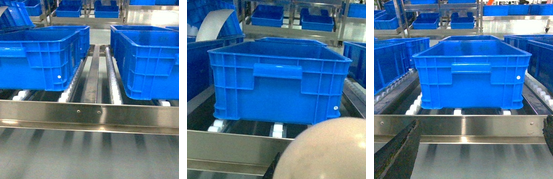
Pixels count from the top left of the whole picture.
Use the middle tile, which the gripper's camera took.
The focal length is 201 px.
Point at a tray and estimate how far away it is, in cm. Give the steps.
Position in the image: (275, 79)
Edge pixels: (214, 76), (343, 83)
Span in the image = √((343 − 214)² + (83 − 76)²) = 129 px
Physical span ≈ 28.9 cm
Distance from the camera = focal length × physical span ÷ span in the image = 201 × 28.9 ÷ 129 = 45.0 cm
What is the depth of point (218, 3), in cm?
84.5
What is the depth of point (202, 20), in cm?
81.4
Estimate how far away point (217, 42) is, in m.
0.708
